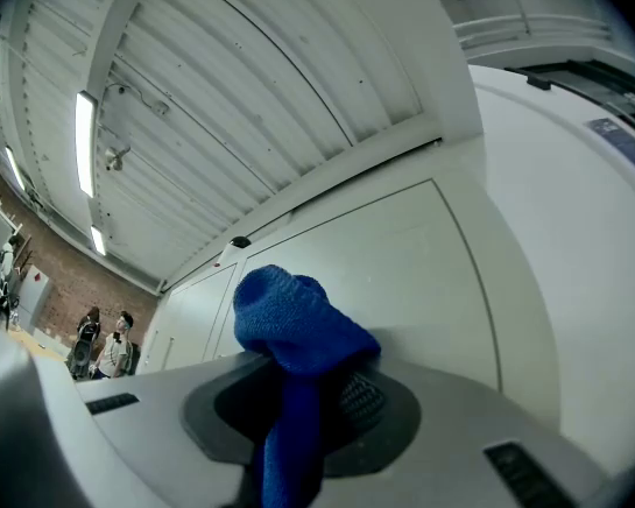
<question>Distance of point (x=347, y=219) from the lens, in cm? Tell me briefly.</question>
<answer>The z-distance from the camera to point (x=347, y=219) is 17.0 centimeters.</answer>
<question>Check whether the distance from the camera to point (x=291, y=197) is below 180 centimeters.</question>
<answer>yes</answer>
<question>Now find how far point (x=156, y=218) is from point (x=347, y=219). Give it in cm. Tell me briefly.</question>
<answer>Point (x=347, y=219) and point (x=156, y=218) sit about 274.0 centimeters from each other.</answer>
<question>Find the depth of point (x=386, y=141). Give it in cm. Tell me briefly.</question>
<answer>Relative to the camera, point (x=386, y=141) sits at a depth of 92.6 centimeters.</answer>
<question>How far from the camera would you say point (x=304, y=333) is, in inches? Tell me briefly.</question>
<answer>The distance from the camera to point (x=304, y=333) is 2.9 inches.</answer>
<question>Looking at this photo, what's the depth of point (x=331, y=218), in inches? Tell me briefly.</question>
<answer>Point (x=331, y=218) sits 7.4 inches from the camera.</answer>
